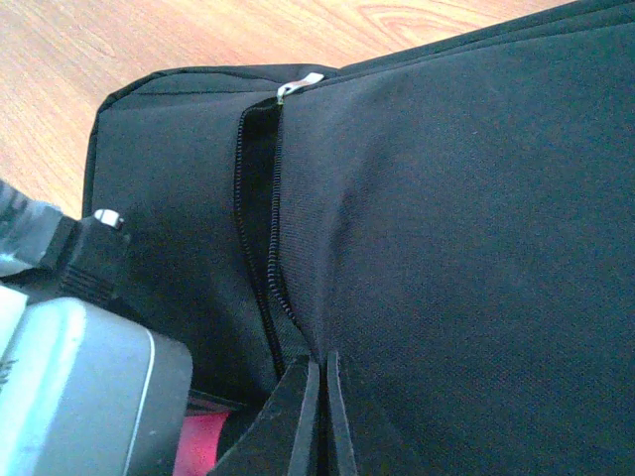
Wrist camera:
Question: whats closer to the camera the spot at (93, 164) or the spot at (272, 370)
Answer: spot at (272, 370)

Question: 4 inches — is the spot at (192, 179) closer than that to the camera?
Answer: Nope.

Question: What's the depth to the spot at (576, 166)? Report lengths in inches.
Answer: 5.5

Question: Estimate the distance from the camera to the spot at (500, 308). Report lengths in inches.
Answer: 5.1

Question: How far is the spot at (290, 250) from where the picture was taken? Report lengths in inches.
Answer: 5.7

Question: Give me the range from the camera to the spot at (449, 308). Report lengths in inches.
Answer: 5.3

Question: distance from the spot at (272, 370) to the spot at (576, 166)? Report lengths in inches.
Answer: 5.5

